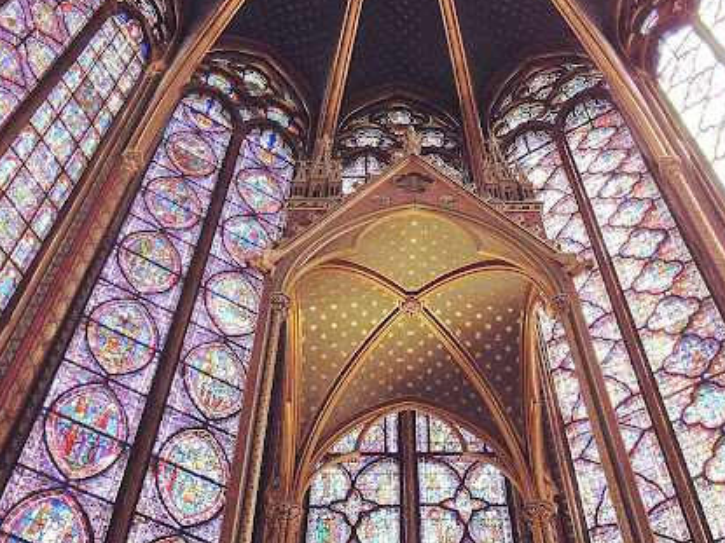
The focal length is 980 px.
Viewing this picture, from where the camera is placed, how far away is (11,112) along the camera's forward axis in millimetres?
9120

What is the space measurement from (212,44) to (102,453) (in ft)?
19.3

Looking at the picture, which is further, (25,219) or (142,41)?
(142,41)

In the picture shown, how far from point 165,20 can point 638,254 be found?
659 centimetres

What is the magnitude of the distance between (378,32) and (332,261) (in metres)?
6.90

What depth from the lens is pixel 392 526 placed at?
28.5 ft

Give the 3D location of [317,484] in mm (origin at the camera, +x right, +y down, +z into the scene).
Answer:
(-414, 1958, 8998)

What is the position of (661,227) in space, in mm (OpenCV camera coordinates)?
(3213, -470, 10354)

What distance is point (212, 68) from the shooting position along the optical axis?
514 inches

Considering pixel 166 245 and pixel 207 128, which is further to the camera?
pixel 207 128

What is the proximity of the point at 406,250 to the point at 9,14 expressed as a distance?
476cm

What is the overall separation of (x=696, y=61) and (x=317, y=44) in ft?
17.0

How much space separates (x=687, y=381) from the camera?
8.76m

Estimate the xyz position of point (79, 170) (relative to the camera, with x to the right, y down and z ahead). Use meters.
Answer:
(-2.81, -1.01, 9.84)

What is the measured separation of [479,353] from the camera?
8.43 m

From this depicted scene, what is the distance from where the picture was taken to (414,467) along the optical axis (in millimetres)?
9167

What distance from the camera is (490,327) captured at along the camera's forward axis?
27.7 ft

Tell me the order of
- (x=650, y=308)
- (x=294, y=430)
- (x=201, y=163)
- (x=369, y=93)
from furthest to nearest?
(x=369, y=93)
(x=201, y=163)
(x=650, y=308)
(x=294, y=430)

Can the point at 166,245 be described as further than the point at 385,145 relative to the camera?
No

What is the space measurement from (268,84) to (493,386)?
21.8ft

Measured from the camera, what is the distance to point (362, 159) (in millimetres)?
13241

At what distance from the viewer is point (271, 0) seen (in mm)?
13500

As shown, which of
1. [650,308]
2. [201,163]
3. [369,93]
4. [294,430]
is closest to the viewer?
[294,430]
